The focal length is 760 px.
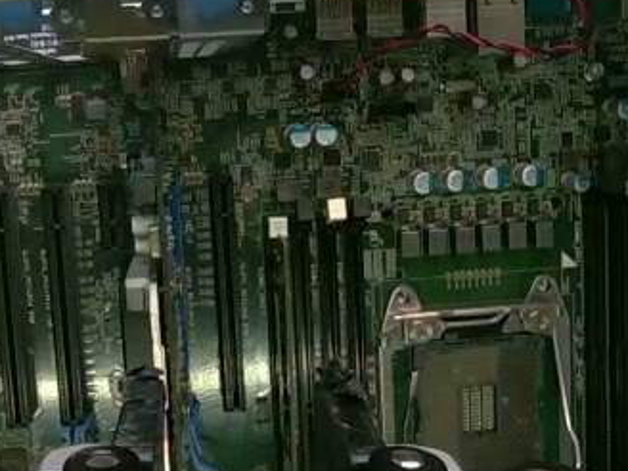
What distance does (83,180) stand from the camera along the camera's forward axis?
0.891ft

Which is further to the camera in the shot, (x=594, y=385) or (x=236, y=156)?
(x=594, y=385)

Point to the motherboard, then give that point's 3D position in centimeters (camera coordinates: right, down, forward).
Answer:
(242,269), at (-2.8, 1.2, 28.8)

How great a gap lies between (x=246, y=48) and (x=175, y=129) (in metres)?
0.040

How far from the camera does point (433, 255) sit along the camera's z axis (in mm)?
301

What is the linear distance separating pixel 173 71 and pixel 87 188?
0.177 ft

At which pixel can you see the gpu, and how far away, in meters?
(146,309), 0.217 meters

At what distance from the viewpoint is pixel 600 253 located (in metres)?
0.310

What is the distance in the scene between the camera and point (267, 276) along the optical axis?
0.290 m

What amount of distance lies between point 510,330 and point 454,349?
2.3 cm

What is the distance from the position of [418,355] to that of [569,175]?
0.295ft

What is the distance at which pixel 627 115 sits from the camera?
0.976 feet

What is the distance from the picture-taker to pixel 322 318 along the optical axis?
0.971 ft

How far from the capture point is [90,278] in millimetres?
278

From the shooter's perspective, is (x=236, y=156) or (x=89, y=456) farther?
(x=236, y=156)

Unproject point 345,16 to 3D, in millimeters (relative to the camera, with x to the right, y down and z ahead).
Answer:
(11, -77, 263)

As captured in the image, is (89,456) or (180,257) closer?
(89,456)

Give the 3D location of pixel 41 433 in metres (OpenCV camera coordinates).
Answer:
(-0.104, 0.076, 0.284)

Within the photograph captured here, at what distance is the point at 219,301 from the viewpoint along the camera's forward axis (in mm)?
286
